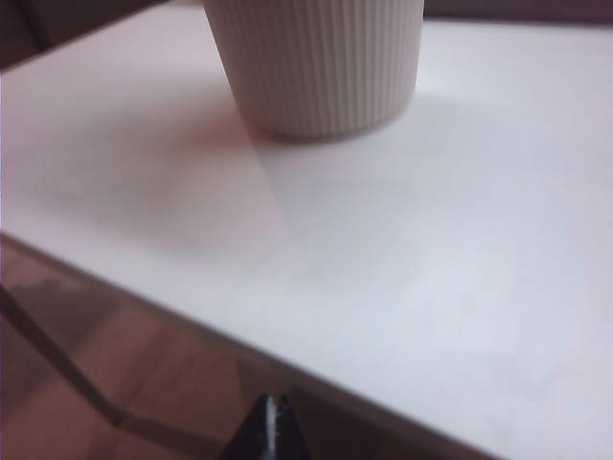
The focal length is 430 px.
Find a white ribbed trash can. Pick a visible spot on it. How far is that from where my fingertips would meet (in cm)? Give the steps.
Where the fingertips would meet: pixel (271, 398), depth ≈ 9.6 cm
White ribbed trash can: pixel (316, 67), depth ≈ 35.9 cm
Ahead = object depth - fingertip depth = 35.9 - 9.6 = 26.3 cm
Right of the fingertips ≈ 1.3 cm
Down from the fingertips ≈ -17.0 cm
Total distance = √(ahead² + right² + down²) = √(26.3² + 1.3² + (-17.0)²) = 31.3 cm
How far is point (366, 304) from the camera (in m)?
0.26
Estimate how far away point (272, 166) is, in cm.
39.1
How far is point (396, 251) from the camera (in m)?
0.29
